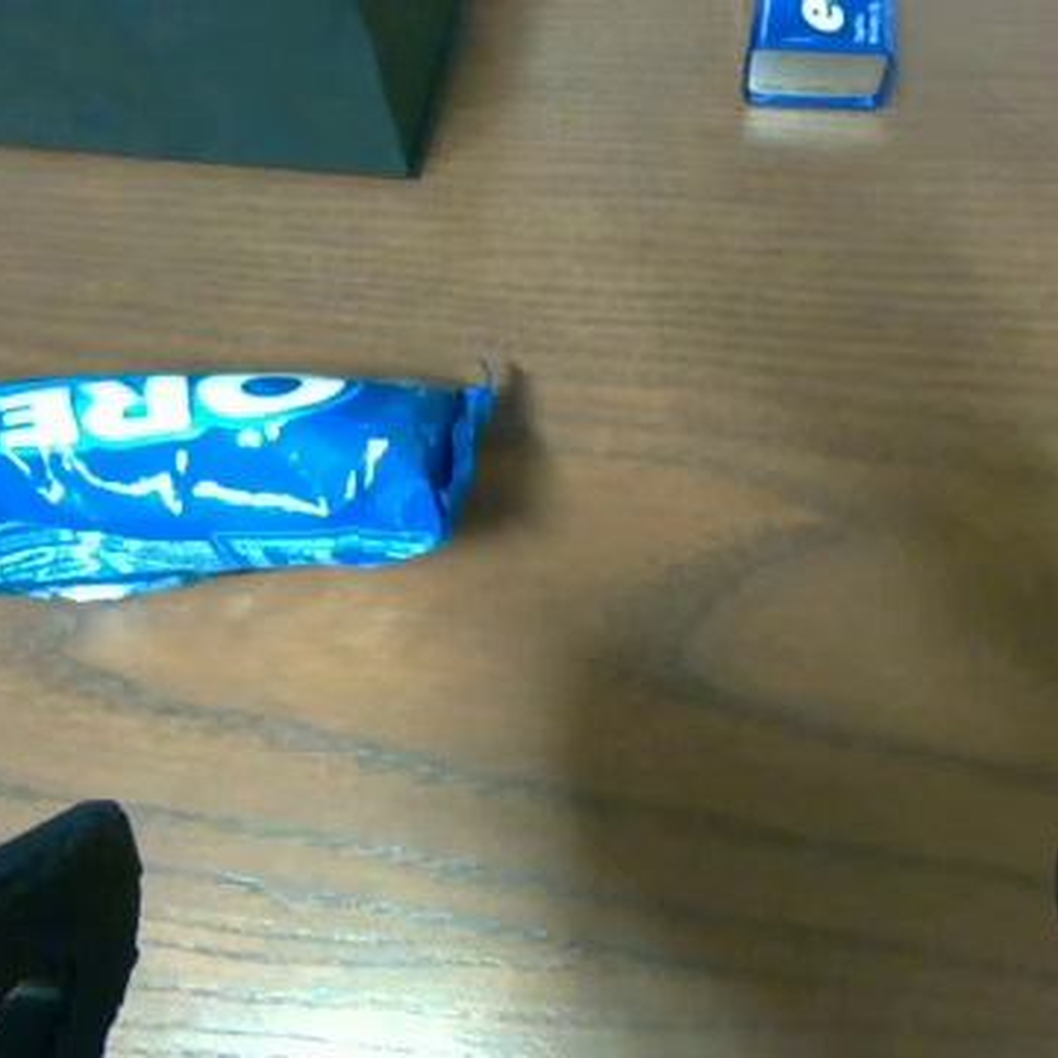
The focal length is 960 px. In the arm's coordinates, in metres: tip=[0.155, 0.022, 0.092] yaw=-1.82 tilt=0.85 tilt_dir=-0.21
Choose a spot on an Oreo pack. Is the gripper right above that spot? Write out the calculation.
Oreo pack: at (66, 468)
Going straight down, the gripper lands at: (612, 913)
Error right in the image ≈ -0.104 m
Error up in the image ≈ 0.077 m
Image right, in the arm's axes = (cos(yaw), sin(yaw)) = (cos(-1.82), sin(-1.82)) = (-0.247, -0.969)
Image up, in the arm's axes = (-sin(yaw), cos(yaw)) = (0.969, -0.247)
Move = error right × image right + error up × image up = -0.104 × (-0.247, -0.969) + 0.077 × (0.969, -0.247) = (0.100, 0.082) m
Goal = tip + move = (0.155, 0.022) + (0.100, 0.082) = (0.255, 0.104) m
Length of the move = √(0.100² + 0.082²) = 0.129 m
Lined up (within 0.02 m)? 0.129 ≥ 0.02, so no
